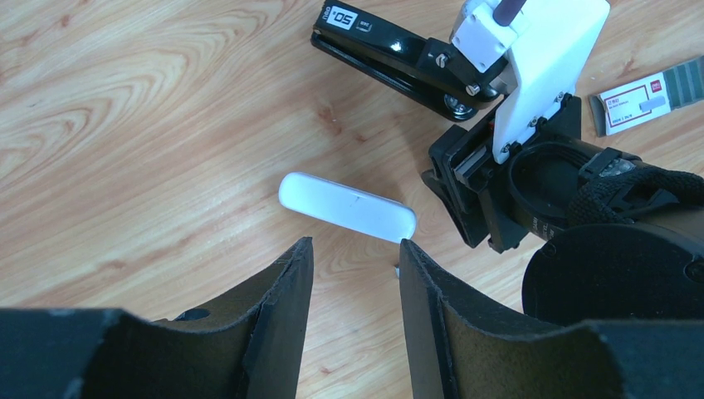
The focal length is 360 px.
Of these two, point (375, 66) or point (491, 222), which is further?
point (375, 66)

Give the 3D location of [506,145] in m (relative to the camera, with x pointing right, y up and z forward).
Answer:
(0.076, 0.029, 0.182)

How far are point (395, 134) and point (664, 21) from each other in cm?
27.7

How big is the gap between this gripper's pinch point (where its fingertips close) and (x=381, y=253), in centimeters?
17.1

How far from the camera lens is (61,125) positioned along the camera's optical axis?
0.275 m

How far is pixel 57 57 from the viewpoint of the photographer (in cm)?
27.0

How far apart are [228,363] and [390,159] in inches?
10.61

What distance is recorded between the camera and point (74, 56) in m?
0.272

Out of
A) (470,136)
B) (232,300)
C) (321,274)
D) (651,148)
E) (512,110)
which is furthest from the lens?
(651,148)

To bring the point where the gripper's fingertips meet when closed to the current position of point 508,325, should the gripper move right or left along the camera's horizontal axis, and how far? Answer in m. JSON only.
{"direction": "right", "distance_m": 0.029}

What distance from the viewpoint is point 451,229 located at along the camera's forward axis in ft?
1.060

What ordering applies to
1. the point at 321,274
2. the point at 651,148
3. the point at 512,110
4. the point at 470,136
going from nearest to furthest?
the point at 512,110, the point at 470,136, the point at 321,274, the point at 651,148

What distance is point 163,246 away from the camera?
0.293 m

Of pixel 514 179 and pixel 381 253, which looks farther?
pixel 381 253

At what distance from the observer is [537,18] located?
0.142m

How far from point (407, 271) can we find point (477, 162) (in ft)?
0.290

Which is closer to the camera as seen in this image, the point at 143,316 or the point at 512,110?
the point at 512,110

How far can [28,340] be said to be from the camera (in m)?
0.032

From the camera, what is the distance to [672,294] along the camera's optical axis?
3.36 inches

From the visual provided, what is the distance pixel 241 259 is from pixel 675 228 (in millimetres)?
278

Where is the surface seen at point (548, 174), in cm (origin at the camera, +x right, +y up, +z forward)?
(9.7, 1.4, 18.2)

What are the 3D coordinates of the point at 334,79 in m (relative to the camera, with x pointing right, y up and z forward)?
(-0.020, 0.103, 0.298)

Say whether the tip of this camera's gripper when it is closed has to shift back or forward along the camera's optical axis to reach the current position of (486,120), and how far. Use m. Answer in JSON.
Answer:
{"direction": "forward", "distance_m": 0.041}

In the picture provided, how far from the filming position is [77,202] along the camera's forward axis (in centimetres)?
28.2

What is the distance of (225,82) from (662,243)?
11.44 inches

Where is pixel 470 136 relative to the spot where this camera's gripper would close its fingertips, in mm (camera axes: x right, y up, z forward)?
(60, 52, 39)

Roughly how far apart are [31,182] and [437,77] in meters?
0.320
